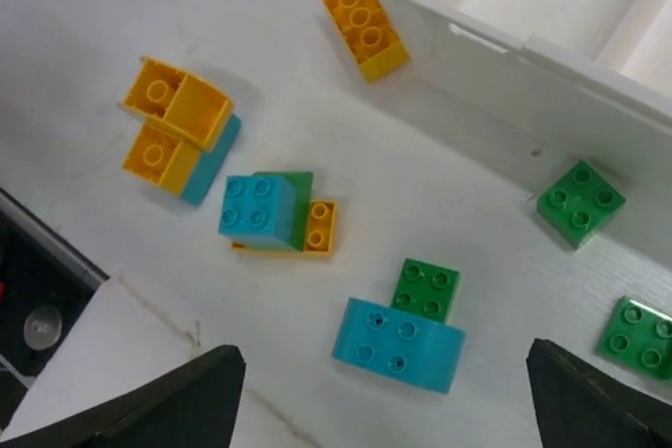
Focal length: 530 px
Operator: To wedge a folded napkin into the gap between the yellow lego at pixel <176, 100> and the cyan lego at pixel <392, 343>, which side of the yellow lego at pixel <176, 100> should it go against, from the camera's view: left or right?
Options: right | left
Robot: right
Operator: Relative to the yellow lego at pixel <176, 100>, is the camera's pointing error a rightward one?
Options: no | yes
Robot: yes
Operator: To centre the green brick at pixel <582, 201> in the next shot, should the wrist yaw right or left?
Options: right | left
Robot: right
Operator: If someone crossed the green brick at pixel <582, 201> over to the gripper's opposite side, would it move right or left as seen by the camera?
Options: left | right
Robot: left
